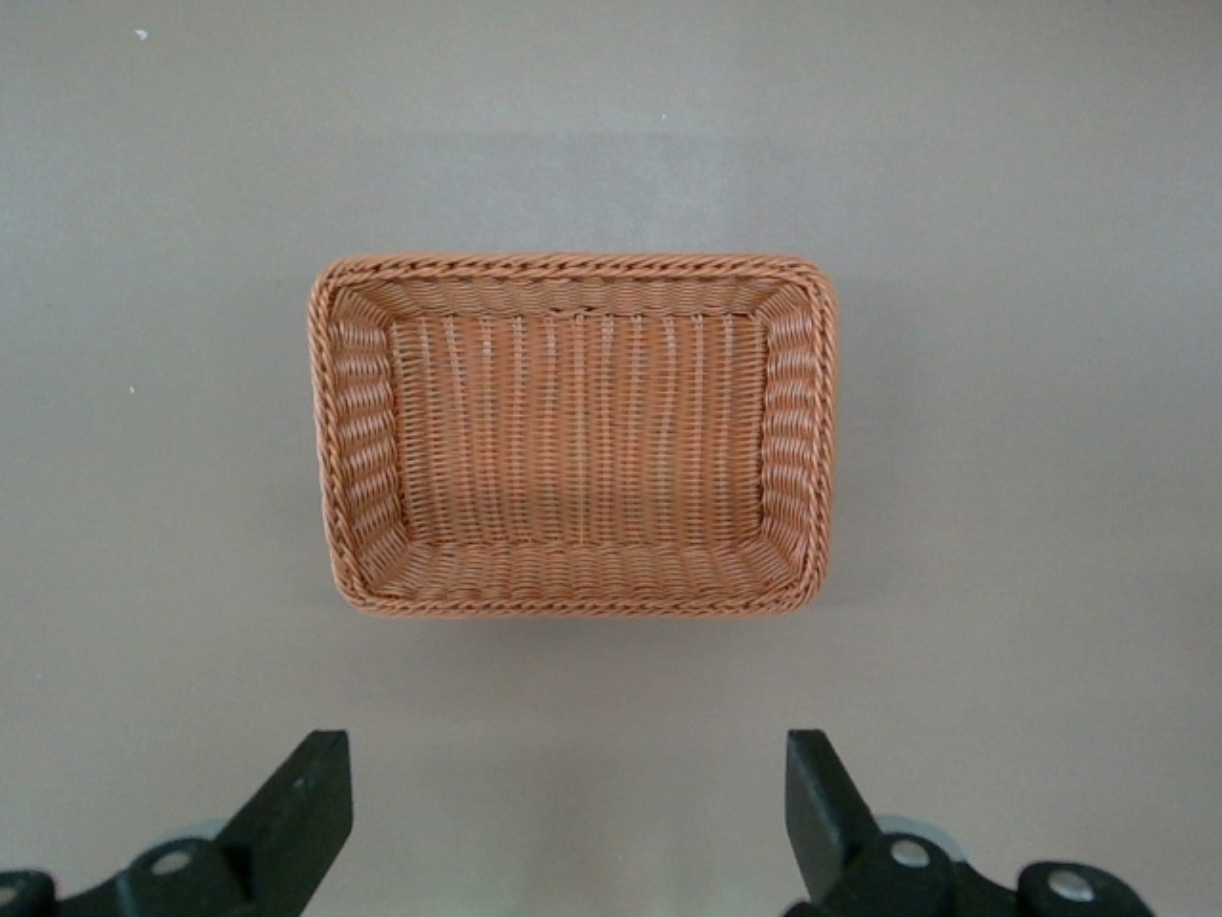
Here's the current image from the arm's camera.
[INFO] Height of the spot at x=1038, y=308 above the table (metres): 0.000
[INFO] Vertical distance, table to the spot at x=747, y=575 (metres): 0.033
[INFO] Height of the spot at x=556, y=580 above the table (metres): 0.033
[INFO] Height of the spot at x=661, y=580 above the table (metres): 0.035
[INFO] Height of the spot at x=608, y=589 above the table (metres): 0.045
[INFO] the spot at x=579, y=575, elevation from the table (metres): 0.030
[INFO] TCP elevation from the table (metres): 0.393
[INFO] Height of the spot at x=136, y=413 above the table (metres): 0.000
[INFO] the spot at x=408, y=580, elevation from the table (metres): 0.034
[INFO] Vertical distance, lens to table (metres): 0.544
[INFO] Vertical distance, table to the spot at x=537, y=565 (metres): 0.020
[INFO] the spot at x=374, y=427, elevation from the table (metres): 0.024
